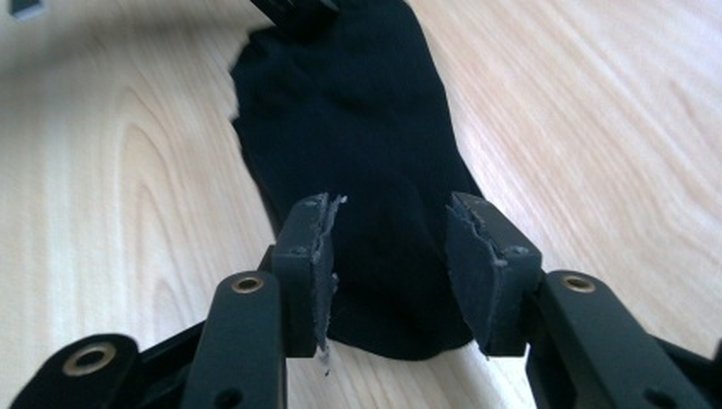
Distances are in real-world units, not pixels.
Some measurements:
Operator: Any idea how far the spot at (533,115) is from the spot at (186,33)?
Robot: 19.2cm
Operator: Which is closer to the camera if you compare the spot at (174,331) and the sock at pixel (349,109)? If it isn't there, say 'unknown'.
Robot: That's the spot at (174,331).
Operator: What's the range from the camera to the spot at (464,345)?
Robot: About 11.0cm from the camera.
